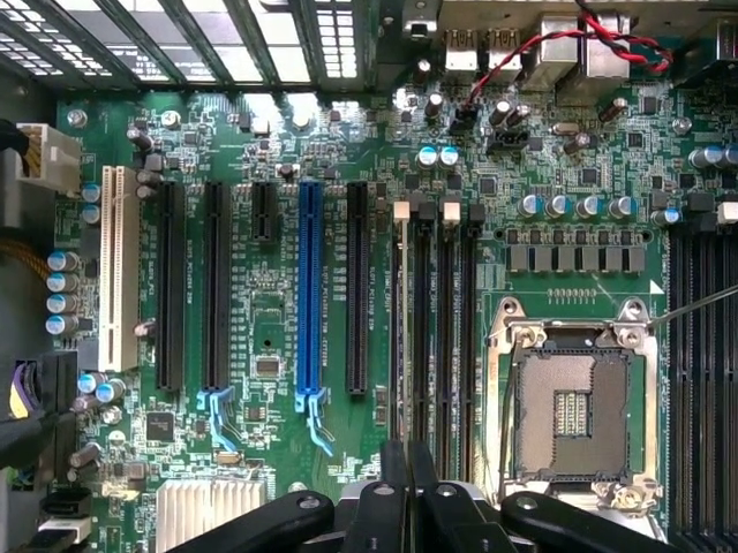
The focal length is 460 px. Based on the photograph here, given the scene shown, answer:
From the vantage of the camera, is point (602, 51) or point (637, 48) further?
point (637, 48)

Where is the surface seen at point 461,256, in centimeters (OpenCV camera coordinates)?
(4.1, -1.1, 20.1)

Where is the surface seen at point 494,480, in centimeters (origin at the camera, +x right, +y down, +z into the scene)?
(5.6, 8.8, 19.9)

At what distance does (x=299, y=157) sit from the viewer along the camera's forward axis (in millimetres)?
203

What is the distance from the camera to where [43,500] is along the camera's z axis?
7.64 inches

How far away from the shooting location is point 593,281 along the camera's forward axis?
0.20 metres

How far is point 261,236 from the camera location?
7.65 inches

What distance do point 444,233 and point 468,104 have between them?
0.05 m

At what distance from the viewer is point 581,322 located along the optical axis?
200mm

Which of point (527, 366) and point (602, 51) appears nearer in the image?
point (602, 51)

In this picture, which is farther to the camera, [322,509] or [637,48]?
[637,48]

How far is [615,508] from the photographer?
195mm

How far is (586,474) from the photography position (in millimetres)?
199

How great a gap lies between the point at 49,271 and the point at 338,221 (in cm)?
13.0

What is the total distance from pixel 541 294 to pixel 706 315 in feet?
0.24

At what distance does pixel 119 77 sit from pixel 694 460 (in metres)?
0.30

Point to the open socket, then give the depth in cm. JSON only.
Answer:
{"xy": [571, 408], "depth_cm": 20.0}

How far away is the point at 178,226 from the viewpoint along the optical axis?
199 mm
